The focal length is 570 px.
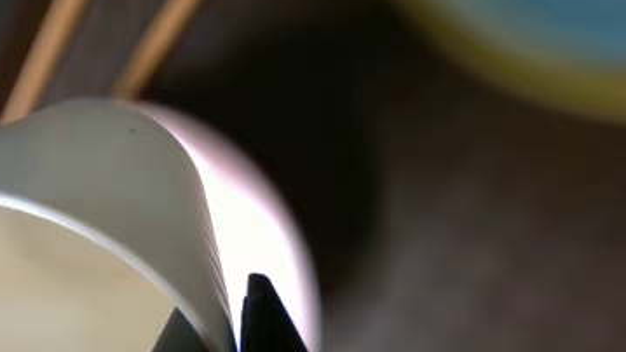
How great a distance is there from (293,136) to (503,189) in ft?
0.218

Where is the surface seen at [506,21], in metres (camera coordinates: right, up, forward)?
(0.057, 0.047, 0.178)

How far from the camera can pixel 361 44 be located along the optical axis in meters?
0.185

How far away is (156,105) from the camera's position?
19.7 cm

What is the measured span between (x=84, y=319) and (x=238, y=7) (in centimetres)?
11.0

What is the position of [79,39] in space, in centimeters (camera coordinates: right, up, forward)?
(-8.7, 5.1, 19.7)

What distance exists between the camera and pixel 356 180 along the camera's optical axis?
0.192 metres

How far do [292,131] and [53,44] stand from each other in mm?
96

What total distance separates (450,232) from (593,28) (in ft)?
0.240

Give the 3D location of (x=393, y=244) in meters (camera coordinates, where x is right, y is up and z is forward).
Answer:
(0.025, -0.022, 0.195)

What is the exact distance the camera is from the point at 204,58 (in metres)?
0.192

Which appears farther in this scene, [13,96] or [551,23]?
[13,96]

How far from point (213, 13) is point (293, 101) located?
0.136ft

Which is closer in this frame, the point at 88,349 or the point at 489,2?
the point at 88,349

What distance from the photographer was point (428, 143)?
18.8cm

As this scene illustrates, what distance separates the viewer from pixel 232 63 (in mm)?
191

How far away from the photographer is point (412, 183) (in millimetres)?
190

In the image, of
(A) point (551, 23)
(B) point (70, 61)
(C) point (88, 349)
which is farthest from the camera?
(B) point (70, 61)

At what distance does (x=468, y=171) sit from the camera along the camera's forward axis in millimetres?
187

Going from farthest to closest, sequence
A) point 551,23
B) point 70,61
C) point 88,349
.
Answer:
point 70,61 → point 551,23 → point 88,349

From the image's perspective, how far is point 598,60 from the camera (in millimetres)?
176

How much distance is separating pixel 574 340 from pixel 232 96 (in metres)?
0.130
